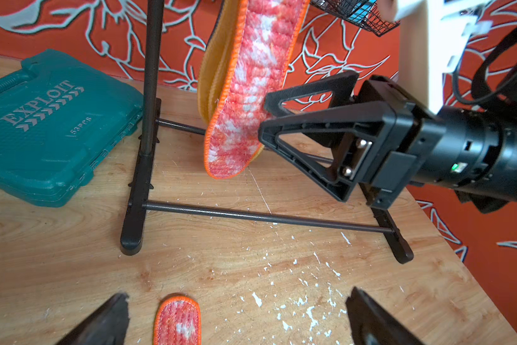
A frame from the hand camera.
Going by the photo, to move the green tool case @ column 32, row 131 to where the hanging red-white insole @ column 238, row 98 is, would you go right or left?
Right.
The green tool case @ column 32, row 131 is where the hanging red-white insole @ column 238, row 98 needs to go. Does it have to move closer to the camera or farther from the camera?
Farther.
